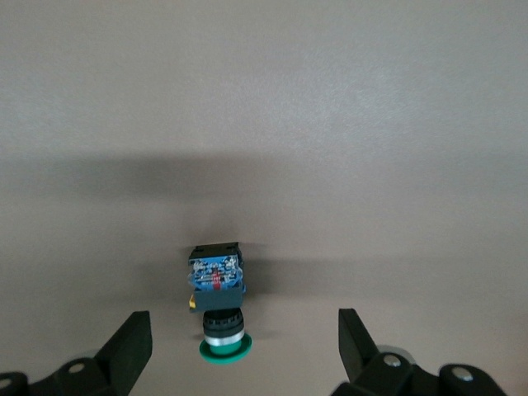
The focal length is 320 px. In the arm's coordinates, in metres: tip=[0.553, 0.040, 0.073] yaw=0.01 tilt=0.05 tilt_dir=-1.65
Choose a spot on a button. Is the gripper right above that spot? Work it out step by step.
Button: at (217, 307)
Spot straight below the gripper: (250, 265)
Gap right in the picture ≈ -0.021 m
Gap up in the picture ≈ -0.018 m
Picture right, in the arm's axes = (cos(yaw), sin(yaw)) = (cos(0.01), sin(0.01)) = (1.000, 0.010)
Picture up, in the arm's axes = (-sin(yaw), cos(yaw)) = (-0.010, 1.000)
Move = gap right * picture right + gap up * picture up = -0.021 * (1.000, 0.010) + (-0.018) * (-0.010, 1.000) = (-0.021, -0.018) m
New position = tip + move = (0.553, 0.040) + (-0.021, -0.018) = (0.532, 0.022) m
Length of the move = sqrt((-0.021)^2 + (-0.018)^2) = 0.028 m
Lined up (within 0.02 m)? 0.028 >= 0.02, so no
